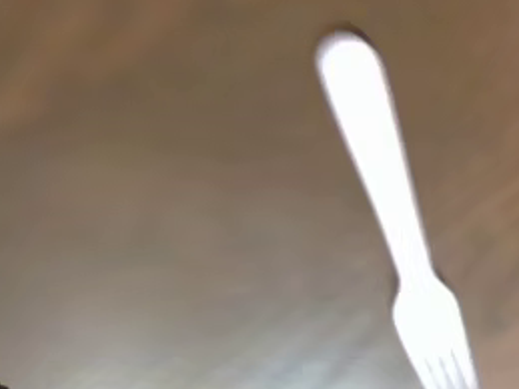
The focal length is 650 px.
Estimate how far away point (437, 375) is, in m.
0.29
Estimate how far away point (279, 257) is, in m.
0.28
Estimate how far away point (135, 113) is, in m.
0.26
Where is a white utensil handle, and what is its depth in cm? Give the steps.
Position in the image: (353, 77)
Edges: (338, 32), (420, 278)
Size in pixels = √((420 - 338)² + (278 - 32)²) = 259 px
True size ≈ 11.0 cm
Depth = focal length × true size / size in pixels = 650 × 11.0 / 259 = 27.6 cm
